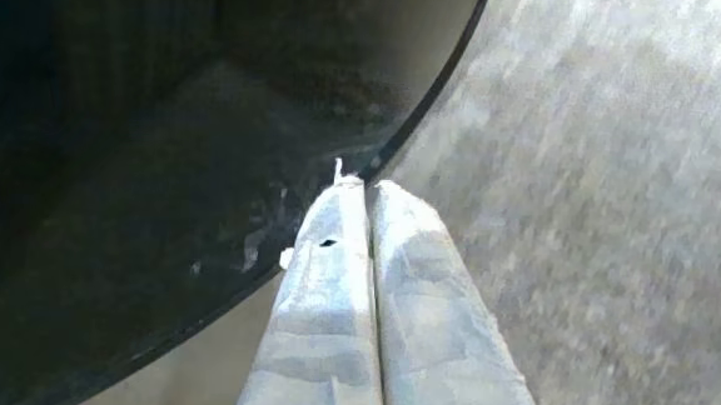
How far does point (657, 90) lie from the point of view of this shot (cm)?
108.3

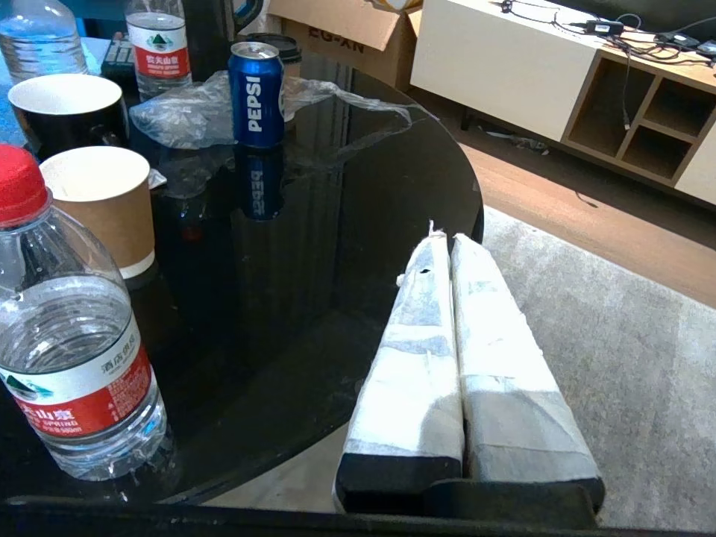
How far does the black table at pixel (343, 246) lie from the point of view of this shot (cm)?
51.8

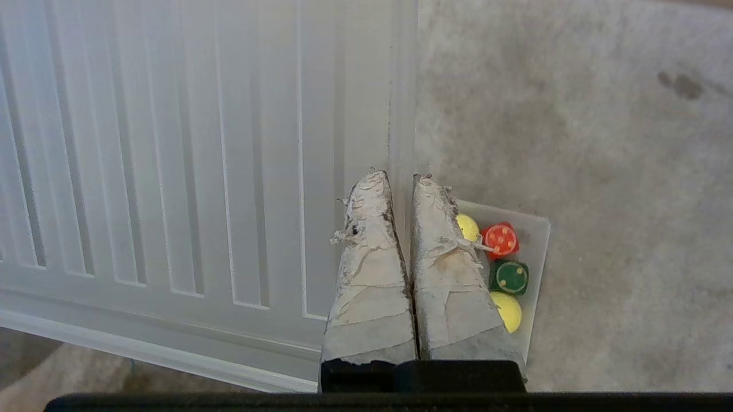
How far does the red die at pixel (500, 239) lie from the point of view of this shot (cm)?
57.7

